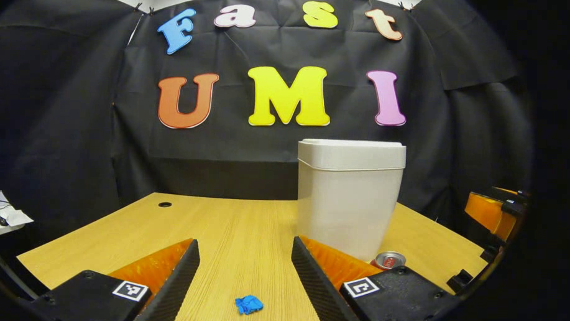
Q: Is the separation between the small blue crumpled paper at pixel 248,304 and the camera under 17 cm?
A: no
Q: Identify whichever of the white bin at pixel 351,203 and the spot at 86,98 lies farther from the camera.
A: spot at 86,98
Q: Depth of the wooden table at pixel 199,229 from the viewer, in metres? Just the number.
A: 0.473
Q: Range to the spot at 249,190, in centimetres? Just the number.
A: 80.4
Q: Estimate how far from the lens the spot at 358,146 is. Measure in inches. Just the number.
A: 12.3
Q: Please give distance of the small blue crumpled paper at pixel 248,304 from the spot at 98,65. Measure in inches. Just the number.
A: 45.7
